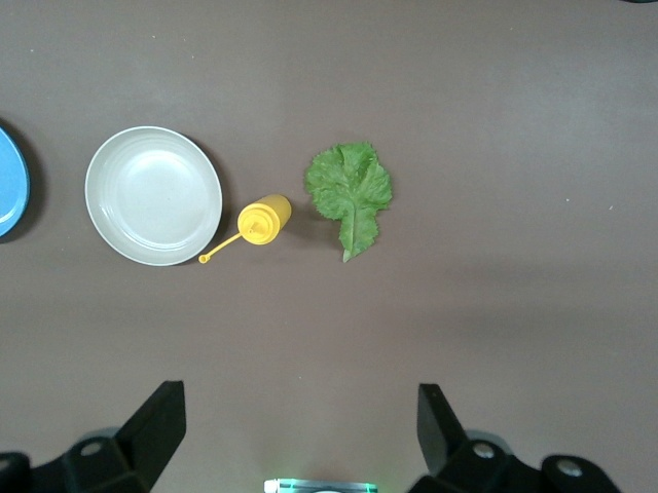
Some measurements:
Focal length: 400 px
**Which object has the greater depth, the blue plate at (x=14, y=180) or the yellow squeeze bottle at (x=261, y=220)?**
I think the blue plate.

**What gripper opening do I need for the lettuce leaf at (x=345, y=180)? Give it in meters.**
0.106 m or so.

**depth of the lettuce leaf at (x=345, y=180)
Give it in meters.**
The depth is 0.559 m.

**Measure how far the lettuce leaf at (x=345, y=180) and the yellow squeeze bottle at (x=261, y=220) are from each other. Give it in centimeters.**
About 17.1 cm apart.

